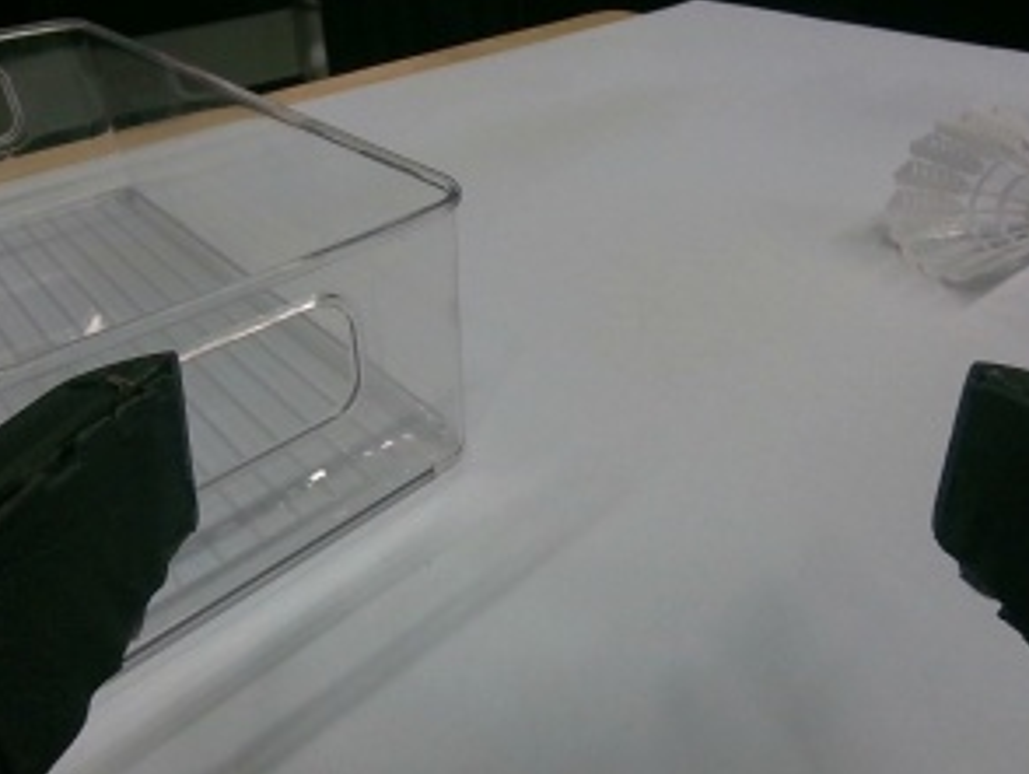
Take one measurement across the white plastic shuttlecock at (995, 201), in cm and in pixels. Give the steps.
Actual size ≈ 6.1 cm
Edges: (960, 115), (1021, 265)
Size in the image = √((1021 − 960)² + (265 − 115)²) = 162 px
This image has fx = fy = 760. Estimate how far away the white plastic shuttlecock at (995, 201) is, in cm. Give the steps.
Distance = focal length × actual size / size in the image = 760 × 6.1 / 162 = 28.6 cm
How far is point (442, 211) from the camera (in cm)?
16.3
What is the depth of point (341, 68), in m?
1.843
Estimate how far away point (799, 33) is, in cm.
57.6
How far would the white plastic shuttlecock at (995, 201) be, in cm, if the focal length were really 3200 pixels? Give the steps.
Distance = focal length × actual size / size in the image = 3200 × 6.1 / 162 = 120.5 cm
